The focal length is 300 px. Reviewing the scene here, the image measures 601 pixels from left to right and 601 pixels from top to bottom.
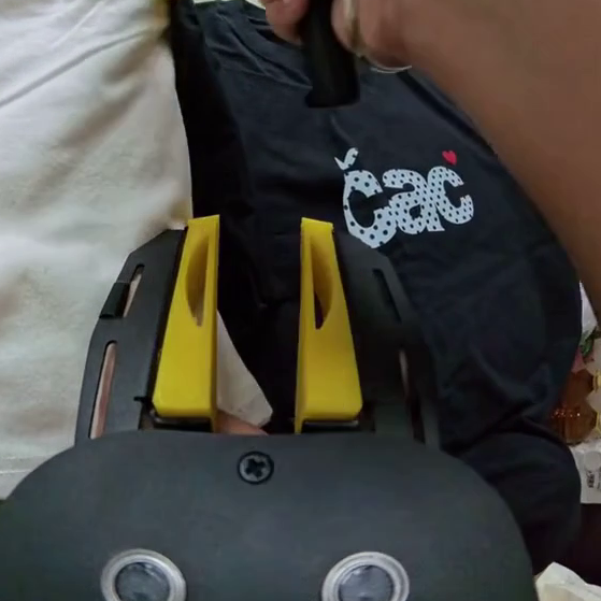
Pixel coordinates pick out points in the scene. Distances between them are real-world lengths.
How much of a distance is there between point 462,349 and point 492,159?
36.6cm

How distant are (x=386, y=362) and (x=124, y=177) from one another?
0.533 ft

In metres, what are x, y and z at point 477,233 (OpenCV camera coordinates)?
(0.274, -0.089, 0.414)

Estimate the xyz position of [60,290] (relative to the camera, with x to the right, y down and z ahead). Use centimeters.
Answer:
(-11.0, 0.0, 11.2)

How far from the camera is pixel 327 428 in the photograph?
0.235 ft

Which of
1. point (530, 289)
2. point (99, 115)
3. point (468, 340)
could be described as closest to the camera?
point (99, 115)

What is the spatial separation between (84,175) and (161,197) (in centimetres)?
4.7

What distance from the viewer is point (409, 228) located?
13.94 inches

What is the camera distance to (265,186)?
274mm

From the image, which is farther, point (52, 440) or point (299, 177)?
point (299, 177)

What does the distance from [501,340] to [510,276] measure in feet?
0.363

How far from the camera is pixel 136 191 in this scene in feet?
0.481

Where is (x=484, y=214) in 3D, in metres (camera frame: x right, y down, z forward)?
(0.302, -0.124, 0.429)

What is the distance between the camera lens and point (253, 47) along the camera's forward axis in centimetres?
29.9

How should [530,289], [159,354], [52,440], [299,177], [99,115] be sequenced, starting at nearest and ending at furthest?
[159,354] → [52,440] → [99,115] → [299,177] → [530,289]

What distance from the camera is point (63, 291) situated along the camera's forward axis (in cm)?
11.3

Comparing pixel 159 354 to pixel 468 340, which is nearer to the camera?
pixel 159 354

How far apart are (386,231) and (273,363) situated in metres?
0.194

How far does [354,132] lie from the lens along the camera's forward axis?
348mm

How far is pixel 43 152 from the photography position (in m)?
0.110

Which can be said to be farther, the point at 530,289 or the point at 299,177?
the point at 530,289

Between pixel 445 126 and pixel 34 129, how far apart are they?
0.573m

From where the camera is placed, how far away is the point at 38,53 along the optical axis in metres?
0.102
